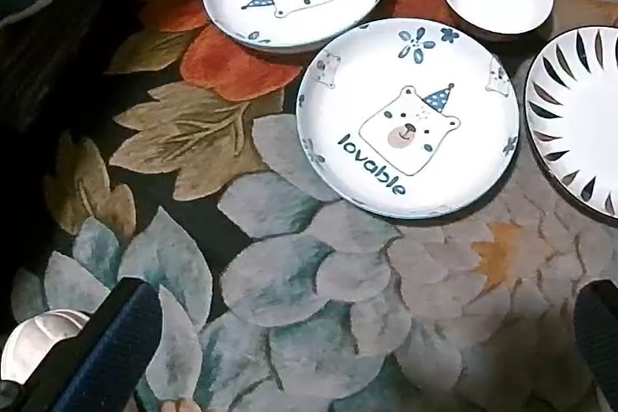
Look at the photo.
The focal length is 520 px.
Would you need to subtract from the white plate near (405, 108)'s x-coordinate to reach the centre's x? Yes.
If the goal is to get the white plate near (405, 108) nearer the photo's vertical midline, should I tap its left or right side? Right.
